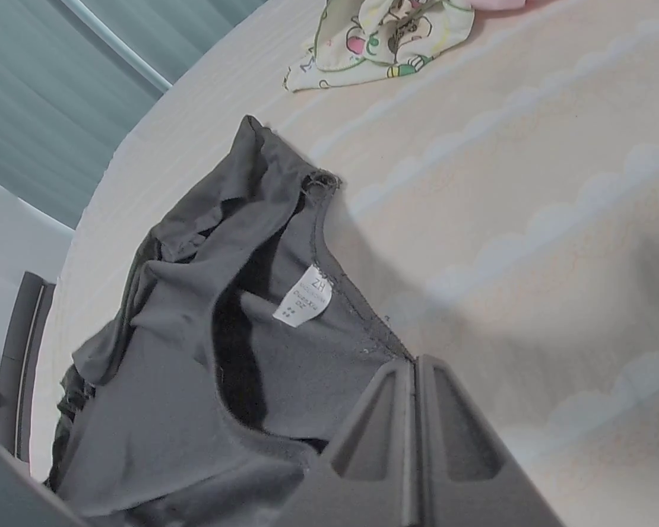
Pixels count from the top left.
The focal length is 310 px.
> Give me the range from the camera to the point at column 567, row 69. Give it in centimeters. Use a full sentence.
From the lens, the point at column 567, row 69 is about 12.6 centimeters away.
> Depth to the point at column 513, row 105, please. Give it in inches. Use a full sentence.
From the lens, the point at column 513, row 105 is about 5.7 inches away.
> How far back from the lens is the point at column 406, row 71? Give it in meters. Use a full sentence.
The point at column 406, row 71 has a depth from the camera of 0.215 meters.
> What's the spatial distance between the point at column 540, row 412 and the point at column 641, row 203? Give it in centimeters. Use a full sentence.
Going straight from the point at column 540, row 412 to the point at column 641, row 203 covers 10.0 centimeters.
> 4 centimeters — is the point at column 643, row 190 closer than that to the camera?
no
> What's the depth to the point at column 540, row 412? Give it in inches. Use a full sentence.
The z-distance from the camera to the point at column 540, row 412 is 3.9 inches.
